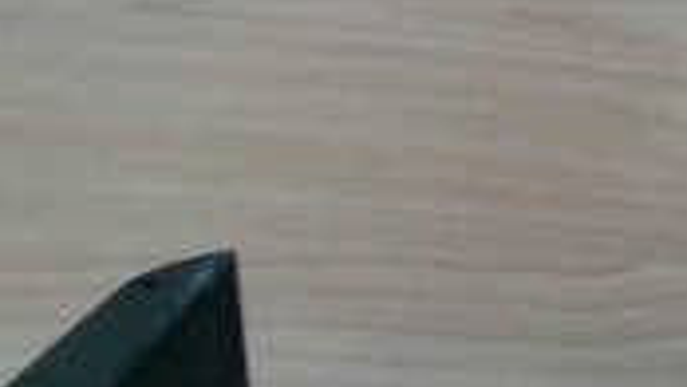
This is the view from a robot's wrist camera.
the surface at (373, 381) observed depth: 17 centimetres.
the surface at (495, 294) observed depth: 18 centimetres.
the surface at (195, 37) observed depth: 27 centimetres.
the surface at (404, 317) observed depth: 18 centimetres.
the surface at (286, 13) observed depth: 27 centimetres.
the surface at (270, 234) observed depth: 21 centimetres.
